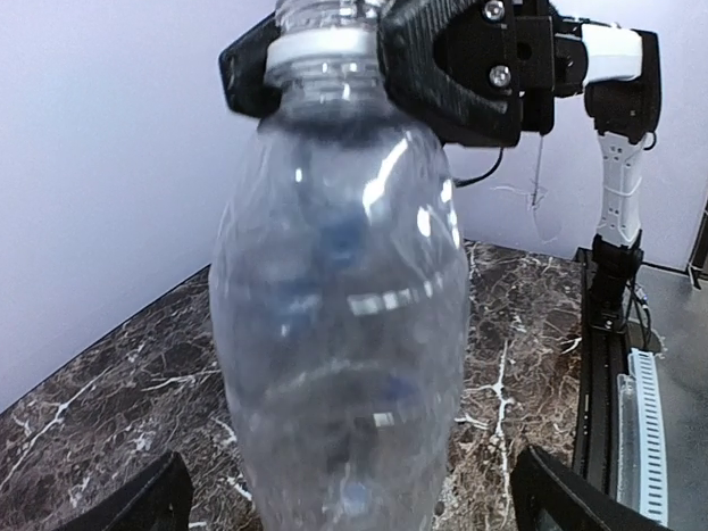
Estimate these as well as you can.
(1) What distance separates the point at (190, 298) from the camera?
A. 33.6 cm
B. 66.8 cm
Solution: B
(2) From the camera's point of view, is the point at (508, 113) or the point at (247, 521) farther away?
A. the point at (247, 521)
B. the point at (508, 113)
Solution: A
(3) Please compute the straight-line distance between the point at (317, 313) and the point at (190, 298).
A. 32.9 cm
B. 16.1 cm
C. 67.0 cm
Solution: C
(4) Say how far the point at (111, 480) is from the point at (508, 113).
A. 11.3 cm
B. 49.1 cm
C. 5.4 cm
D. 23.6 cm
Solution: B
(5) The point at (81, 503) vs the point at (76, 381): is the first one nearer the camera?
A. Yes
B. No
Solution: A
